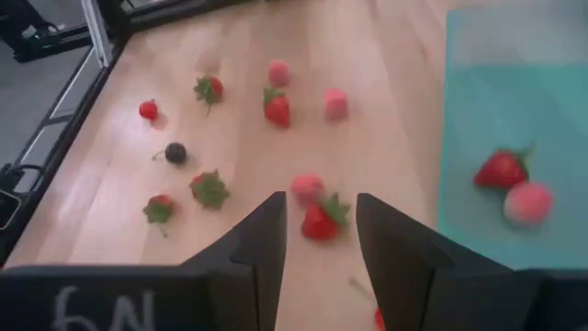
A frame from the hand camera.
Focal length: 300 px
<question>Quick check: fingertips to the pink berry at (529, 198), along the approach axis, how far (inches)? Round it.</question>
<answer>approximately 4 in</answer>
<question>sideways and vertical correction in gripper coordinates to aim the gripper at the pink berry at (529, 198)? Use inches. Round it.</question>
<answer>right by 6 in, down by 2 in</answer>
